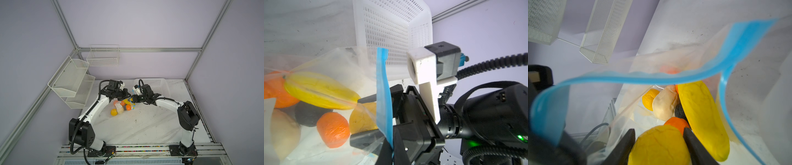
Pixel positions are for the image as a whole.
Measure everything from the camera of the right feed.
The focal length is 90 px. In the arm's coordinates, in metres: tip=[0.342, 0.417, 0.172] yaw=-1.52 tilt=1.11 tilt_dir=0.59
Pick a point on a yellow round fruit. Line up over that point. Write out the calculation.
Yellow round fruit: pixel (659, 148)
Where the gripper would land: (657, 132)
Offset right in the image ≈ 0.019 m
Offset up in the image ≈ -0.008 m
Image right, in the arm's axes = (cos(yaw), sin(yaw)) = (cos(-1.52), sin(-1.52)) = (0.051, -0.999)
Image up, in the arm's axes = (-sin(yaw), cos(yaw)) = (0.999, 0.051)
Move = offset right × image right + offset up × image up = 0.019 × (0.051, -0.999) + (-0.008) × (0.999, 0.051) = (-0.007, -0.019) m
Target = tip + move = (0.342, 0.417) + (-0.007, -0.019) = (0.335, 0.398) m
Length of the move = √((-0.007)² + (-0.019)²) = 0.02025 m
Lined up to begin with (within 0.02 m)? 0.02025 ≥ 0.02, so no
